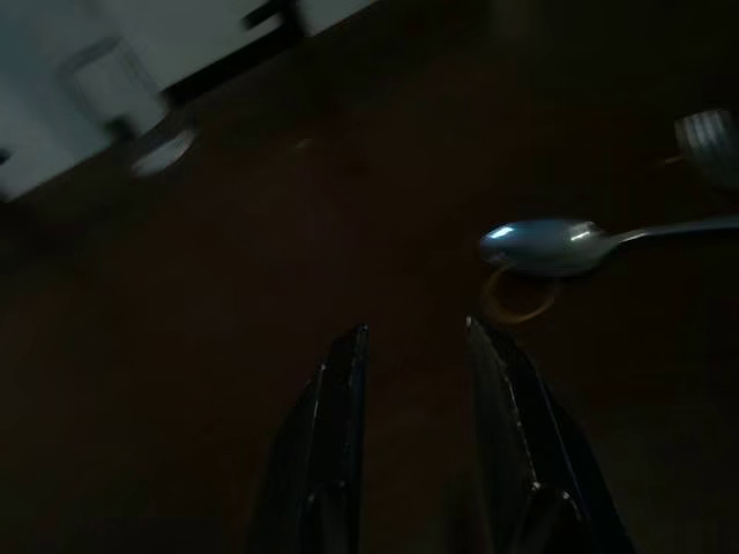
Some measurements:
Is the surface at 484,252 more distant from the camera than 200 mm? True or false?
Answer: true
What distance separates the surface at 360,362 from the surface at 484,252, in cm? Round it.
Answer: 19
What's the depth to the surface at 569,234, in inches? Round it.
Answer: 10
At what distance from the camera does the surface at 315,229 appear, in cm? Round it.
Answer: 36
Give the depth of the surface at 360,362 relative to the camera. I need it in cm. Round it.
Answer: 9
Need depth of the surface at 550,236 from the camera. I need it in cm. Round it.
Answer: 25
